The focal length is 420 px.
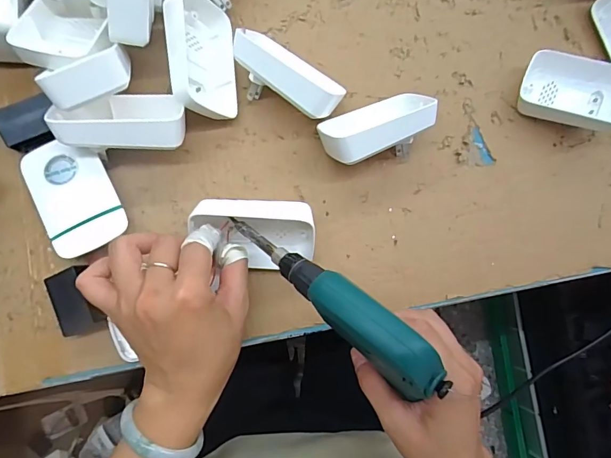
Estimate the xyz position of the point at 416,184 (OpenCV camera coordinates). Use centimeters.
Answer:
(10.3, -4.1, 38.7)

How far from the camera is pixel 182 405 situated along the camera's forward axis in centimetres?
28.4

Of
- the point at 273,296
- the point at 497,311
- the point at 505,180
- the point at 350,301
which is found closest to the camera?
the point at 350,301

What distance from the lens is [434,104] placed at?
345 mm

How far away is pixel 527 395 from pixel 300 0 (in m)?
1.053

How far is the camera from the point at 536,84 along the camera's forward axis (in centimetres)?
40.7

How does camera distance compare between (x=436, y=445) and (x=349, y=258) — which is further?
(x=349, y=258)

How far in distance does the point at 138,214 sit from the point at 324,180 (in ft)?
0.529

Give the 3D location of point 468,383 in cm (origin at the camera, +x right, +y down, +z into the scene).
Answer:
(10.8, 10.2, 26.7)

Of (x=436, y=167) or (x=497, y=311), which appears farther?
(x=497, y=311)

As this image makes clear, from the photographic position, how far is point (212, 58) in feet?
1.264

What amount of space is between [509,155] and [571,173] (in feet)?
0.207

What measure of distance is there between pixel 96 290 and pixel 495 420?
3.700 ft

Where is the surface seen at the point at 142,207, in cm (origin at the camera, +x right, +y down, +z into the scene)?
(-13.7, -1.7, 36.3)

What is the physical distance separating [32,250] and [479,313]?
3.385ft

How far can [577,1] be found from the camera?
0.431 m

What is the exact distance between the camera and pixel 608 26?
428 mm

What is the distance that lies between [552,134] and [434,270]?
0.184 m

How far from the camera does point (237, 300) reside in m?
0.306

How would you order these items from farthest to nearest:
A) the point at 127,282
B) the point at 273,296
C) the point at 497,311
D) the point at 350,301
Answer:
the point at 497,311 > the point at 273,296 > the point at 127,282 > the point at 350,301

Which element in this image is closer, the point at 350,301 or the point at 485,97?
the point at 350,301

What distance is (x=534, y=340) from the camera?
0.965 metres

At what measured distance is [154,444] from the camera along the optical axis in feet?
0.924
